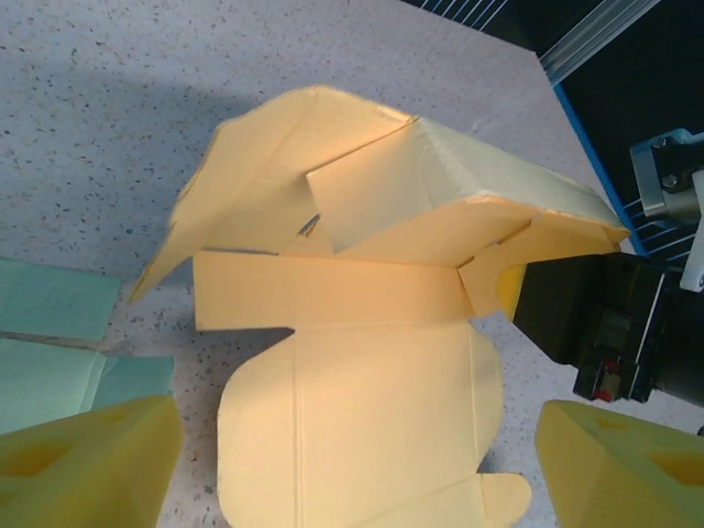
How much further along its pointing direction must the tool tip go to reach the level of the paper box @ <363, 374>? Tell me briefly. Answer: 0.112 m from the fingertips.
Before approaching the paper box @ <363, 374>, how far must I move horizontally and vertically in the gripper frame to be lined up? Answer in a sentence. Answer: Move 0.003 m to the right and 0.086 m down.
